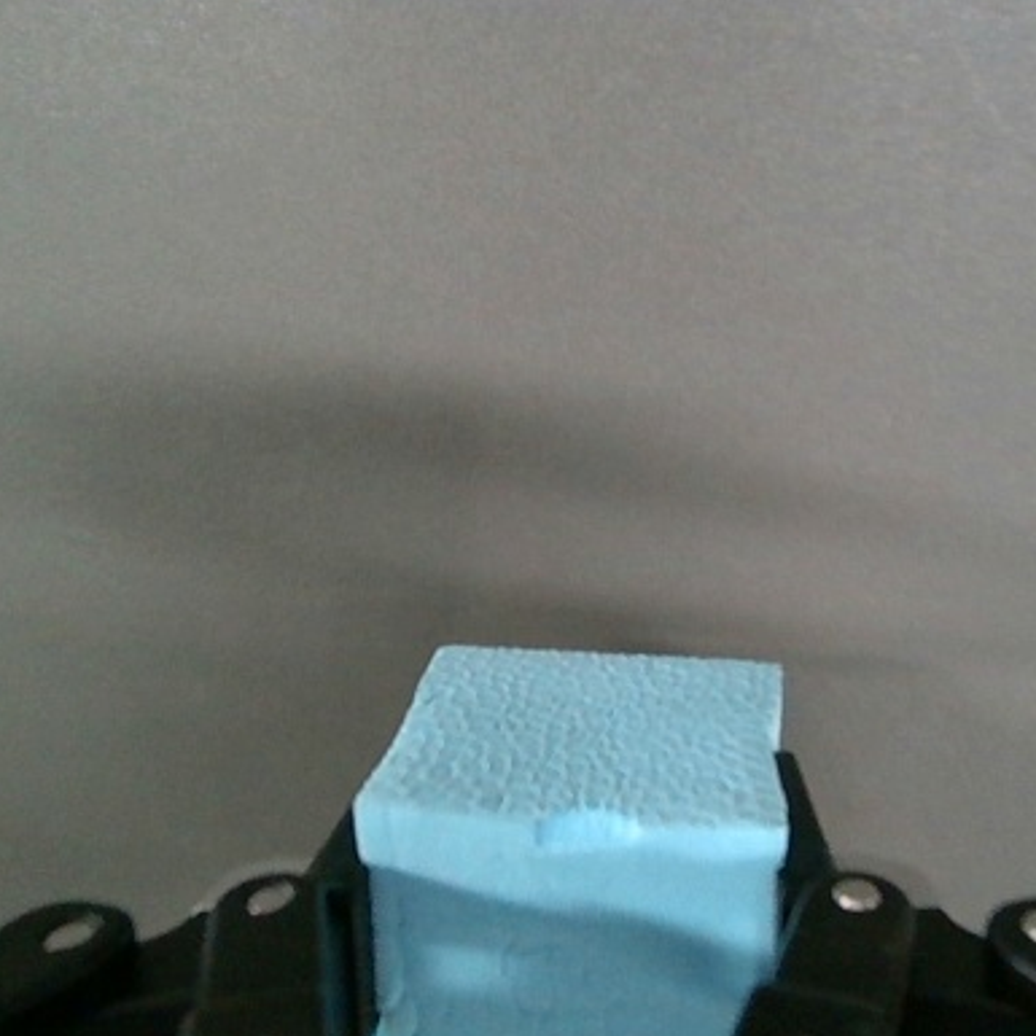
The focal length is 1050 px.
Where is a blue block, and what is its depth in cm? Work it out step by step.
Pixel: (569, 814)
Edges: (373, 869), (776, 881)
Span in the image = √((776 - 373)² + (881 - 869)²) = 403 px
Actual span ≈ 4.9 cm
Distance from the camera = focal length × actual span / span in the image = 1050 × 4.9 / 403 = 12.8 cm
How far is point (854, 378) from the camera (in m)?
0.208
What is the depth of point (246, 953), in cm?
10.7
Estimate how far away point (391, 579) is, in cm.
22.2
